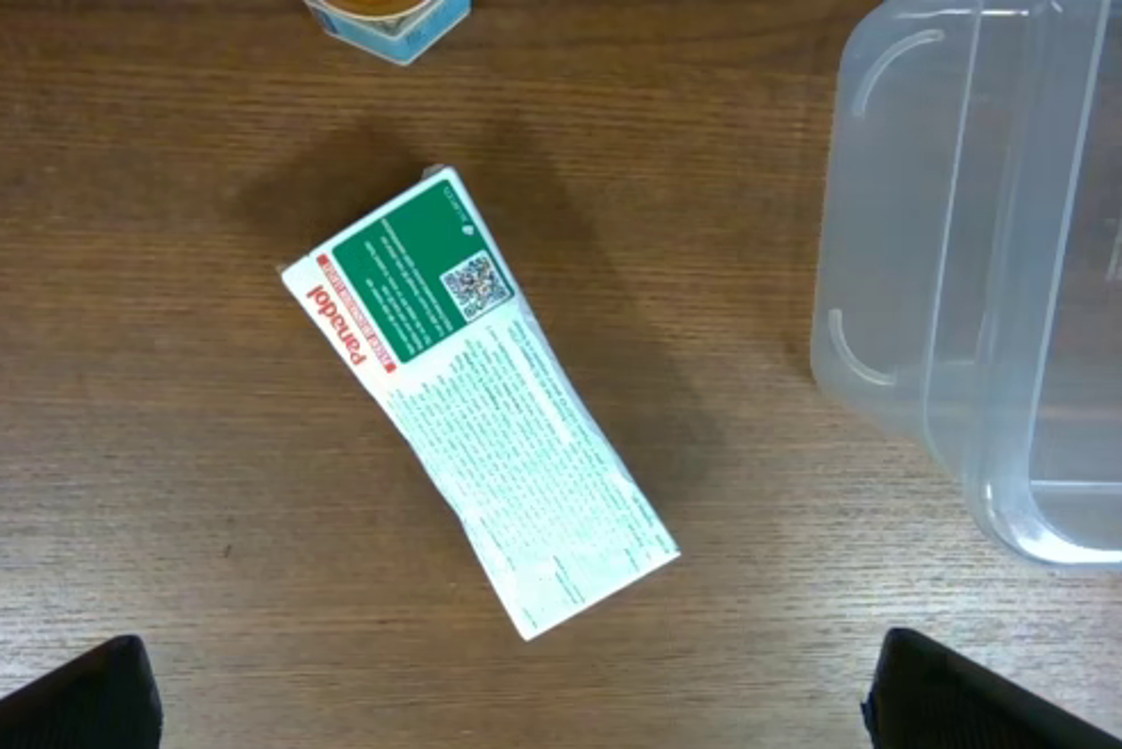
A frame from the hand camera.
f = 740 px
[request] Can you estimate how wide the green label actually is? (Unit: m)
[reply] That'd be about 0.034 m.
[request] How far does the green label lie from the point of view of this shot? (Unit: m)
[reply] 0.185 m from the camera.
